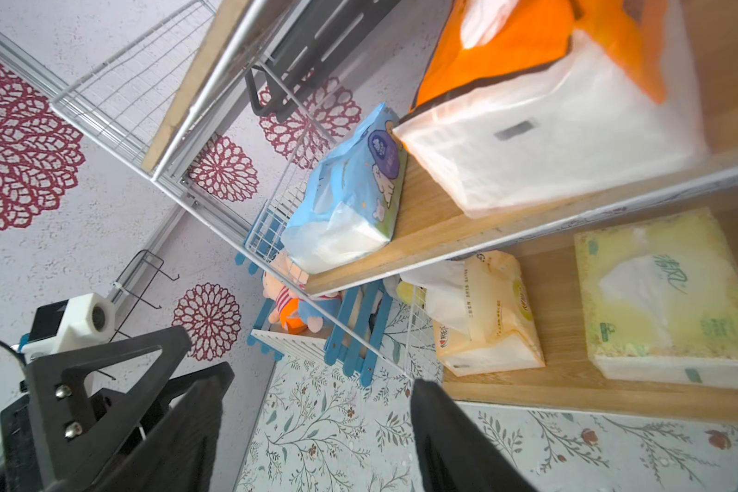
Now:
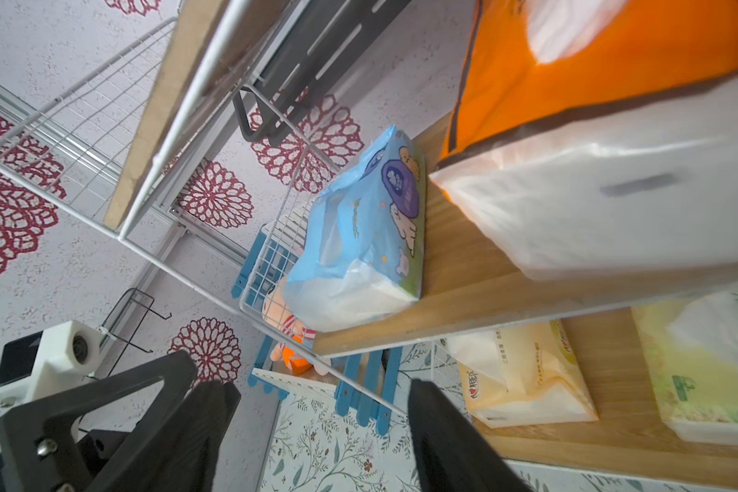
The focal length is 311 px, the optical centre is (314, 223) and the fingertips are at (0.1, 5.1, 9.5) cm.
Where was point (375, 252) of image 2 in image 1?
[356, 198]
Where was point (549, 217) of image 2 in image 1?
[471, 161]
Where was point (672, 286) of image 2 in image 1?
[555, 213]
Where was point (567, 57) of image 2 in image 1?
[480, 45]
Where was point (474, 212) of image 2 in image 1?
[424, 160]
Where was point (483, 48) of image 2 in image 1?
[444, 38]
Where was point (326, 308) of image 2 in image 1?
[317, 247]
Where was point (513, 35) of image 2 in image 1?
[456, 28]
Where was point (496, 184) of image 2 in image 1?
[436, 135]
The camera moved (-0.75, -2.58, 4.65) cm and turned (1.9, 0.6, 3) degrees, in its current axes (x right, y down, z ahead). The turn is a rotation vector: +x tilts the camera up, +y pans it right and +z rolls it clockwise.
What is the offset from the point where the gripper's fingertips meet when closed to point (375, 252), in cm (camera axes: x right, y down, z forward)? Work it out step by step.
Same point in image 1: (356, 198)
Lens distortion: small, but non-square pixels can throw off triangulation
Estimated depth ≈ 17.6 cm
Right of the camera = (x - centre x) · depth / focal length = (375 - 314) · 17.6 / 311 = 3.5 cm
Down from the camera = (y - centre y) · depth / focal length = (252 - 223) · 17.6 / 311 = 1.6 cm
From the fingertips = (right, down, depth) - fingertips = (3.5, 1.6, 17.6) - (0.1, 5.1, 9.5) = (3.4, -3.5, 8.1) cm
Between the fingers? no
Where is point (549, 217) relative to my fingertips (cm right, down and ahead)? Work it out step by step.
Same point in image 1: (471, 161)
Lens distortion: small
Without the rotation = (471, 161) rotated by (-1.9, -0.6, -3) degrees = (463, 164)
Disparity in x = 463 - 549 = -86 px
Pixels from centre = 463 - 314 = 149 px
Depth = (focal length · move right - pixels from centre · move ahead) / disparity = (311 · (-0.75) - 149 · 4.65) / (-86) = (-233.25 - 692.85) / (-86) = -926.1 / (-86) = 10.8 cm
Right of the camera = (x - centre x) · depth / focal length = (549 - 314) · 10.8 / 311 = 8.2 cm
Down from the camera = (y - centre y) · depth / focal length = (217 - 223) · 10.8 / 311 = -0.2 cm
From the fingertips = (right, down, depth) - fingertips = (8.2, -0.2, 10.8) - (0.1, 5.1, 9.5) = (8.1, -5.3, 1.3) cm
Between the fingers? no
